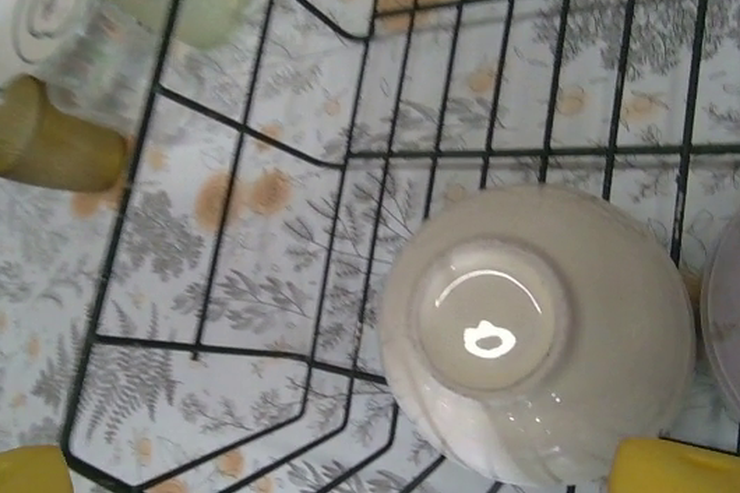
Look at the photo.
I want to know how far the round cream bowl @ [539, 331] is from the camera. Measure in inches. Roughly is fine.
6 in

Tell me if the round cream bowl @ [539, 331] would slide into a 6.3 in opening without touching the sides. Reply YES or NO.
YES

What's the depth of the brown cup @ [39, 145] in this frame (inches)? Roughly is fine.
14 in

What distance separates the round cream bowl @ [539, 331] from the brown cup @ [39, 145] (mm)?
324 mm

